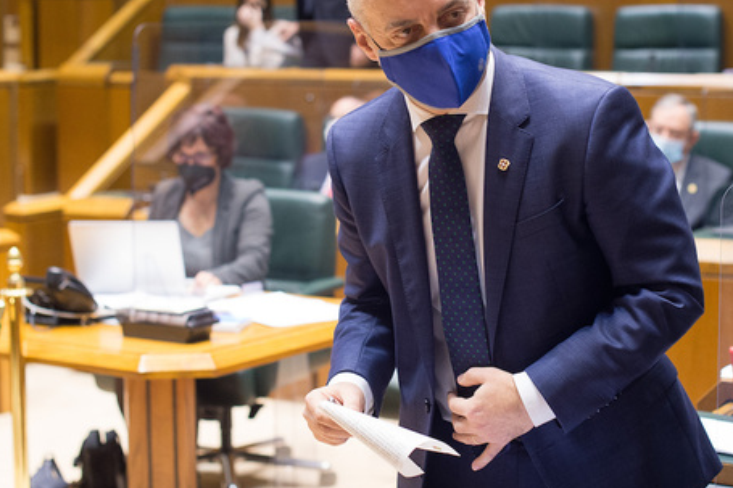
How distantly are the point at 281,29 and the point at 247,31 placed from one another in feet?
2.17

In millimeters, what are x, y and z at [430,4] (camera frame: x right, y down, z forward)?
(68, -255, 2720)

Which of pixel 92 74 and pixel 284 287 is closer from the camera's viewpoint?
pixel 284 287

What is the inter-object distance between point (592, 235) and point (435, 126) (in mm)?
223

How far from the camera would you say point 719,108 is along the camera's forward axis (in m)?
8.80

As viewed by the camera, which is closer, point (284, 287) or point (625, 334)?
point (625, 334)

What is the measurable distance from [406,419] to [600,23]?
871 centimetres

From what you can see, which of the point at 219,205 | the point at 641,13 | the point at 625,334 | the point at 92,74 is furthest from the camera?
the point at 92,74

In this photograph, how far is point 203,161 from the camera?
805cm

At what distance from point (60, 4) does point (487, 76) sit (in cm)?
1496

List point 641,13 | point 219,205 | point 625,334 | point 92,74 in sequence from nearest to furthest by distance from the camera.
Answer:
1. point 625,334
2. point 219,205
3. point 641,13
4. point 92,74

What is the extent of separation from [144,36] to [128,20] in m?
5.05

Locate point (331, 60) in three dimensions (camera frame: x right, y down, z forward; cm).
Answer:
(-14, -74, 1031)

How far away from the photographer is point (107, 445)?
254 inches

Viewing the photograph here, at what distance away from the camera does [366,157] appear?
3035mm

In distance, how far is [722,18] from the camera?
11.3 m

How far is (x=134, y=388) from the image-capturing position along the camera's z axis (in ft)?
20.4

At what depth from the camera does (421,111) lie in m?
2.95

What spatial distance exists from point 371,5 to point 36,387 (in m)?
7.22

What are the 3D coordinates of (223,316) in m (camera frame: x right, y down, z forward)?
(-0.35, 0.18, 6.37)

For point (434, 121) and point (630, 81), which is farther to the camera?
point (630, 81)

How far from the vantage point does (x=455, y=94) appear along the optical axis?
110 inches

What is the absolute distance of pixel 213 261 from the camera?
7554 millimetres
